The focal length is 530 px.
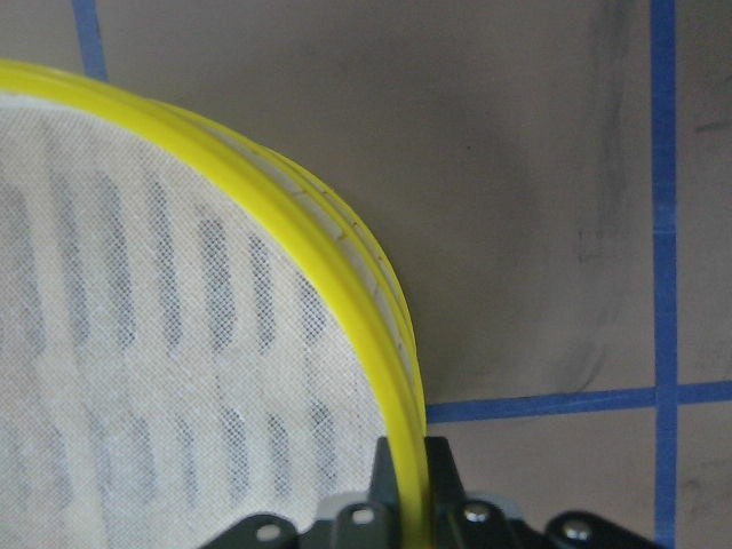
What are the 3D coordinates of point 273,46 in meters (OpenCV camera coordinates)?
(-0.042, -0.096, 0.225)

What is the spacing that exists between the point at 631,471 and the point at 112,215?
0.819 ft

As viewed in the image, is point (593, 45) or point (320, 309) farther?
point (593, 45)

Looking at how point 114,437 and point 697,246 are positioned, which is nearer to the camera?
point 114,437

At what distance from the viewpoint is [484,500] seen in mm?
118

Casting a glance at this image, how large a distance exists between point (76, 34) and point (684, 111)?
263mm

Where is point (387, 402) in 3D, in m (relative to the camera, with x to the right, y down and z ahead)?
(0.003, 0.029, 0.118)

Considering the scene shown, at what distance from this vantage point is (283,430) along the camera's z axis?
0.159 m

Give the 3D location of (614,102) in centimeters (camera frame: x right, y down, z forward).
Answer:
(10.2, -7.1, 22.2)

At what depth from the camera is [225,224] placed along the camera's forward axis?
0.483 feet

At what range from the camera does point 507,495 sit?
25.9 cm

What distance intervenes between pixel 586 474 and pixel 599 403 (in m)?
0.037

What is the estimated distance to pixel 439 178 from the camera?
232 mm

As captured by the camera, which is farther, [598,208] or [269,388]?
[598,208]

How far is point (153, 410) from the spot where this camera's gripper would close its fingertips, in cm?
7.9

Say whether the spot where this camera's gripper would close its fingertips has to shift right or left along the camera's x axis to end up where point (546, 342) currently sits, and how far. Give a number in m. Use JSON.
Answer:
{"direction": "right", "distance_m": 0.069}

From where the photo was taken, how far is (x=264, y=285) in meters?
0.151

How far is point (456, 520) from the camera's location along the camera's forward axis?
0.110 metres

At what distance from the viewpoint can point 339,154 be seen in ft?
0.762

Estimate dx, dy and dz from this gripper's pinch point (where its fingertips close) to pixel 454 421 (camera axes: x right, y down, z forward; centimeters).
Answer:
(2.8, 1.2, 9.3)

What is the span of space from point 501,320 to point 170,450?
148 millimetres

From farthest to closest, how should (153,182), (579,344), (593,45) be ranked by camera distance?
(579,344)
(593,45)
(153,182)

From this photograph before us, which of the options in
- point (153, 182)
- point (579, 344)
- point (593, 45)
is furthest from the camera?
point (579, 344)

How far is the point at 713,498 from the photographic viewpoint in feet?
0.830

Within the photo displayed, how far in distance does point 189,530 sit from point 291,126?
16.0cm

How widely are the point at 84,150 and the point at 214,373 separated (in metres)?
0.072

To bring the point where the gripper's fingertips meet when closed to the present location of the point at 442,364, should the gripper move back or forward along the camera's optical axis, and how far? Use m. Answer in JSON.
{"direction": "forward", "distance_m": 0.088}
